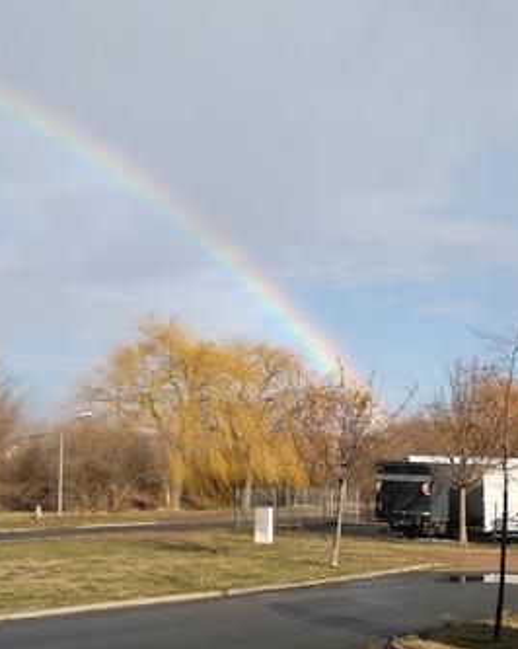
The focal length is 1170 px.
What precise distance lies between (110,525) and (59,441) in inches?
592

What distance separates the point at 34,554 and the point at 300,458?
108 feet

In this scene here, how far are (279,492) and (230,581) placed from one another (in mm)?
36487

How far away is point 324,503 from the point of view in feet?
179

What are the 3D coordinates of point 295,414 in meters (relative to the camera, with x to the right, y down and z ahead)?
(1.61, 4.05, 51.99)

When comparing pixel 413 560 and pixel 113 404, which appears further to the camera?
pixel 113 404

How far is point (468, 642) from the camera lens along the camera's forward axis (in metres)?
13.8

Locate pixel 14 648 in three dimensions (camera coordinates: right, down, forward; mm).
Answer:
(-2964, 3922, 13873)

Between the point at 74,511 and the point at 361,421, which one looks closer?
the point at 361,421

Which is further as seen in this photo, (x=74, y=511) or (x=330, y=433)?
(x=74, y=511)

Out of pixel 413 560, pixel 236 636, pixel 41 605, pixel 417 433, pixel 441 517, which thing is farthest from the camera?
pixel 417 433

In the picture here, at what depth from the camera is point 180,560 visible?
2587 centimetres

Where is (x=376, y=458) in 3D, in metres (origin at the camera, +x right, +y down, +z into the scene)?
(4.76, 5.46, 46.76)

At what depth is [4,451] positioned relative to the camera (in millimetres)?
57379

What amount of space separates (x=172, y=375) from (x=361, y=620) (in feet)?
148

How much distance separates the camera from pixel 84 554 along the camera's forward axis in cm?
2735

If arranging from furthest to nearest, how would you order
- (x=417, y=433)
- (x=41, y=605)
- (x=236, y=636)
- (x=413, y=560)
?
(x=417, y=433), (x=413, y=560), (x=41, y=605), (x=236, y=636)

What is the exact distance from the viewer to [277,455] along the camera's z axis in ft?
199

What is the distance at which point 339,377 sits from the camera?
39.2 meters

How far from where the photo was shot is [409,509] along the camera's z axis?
130 feet

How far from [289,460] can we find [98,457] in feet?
32.6

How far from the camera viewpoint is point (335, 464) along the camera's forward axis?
3022 cm

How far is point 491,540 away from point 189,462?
23907 mm
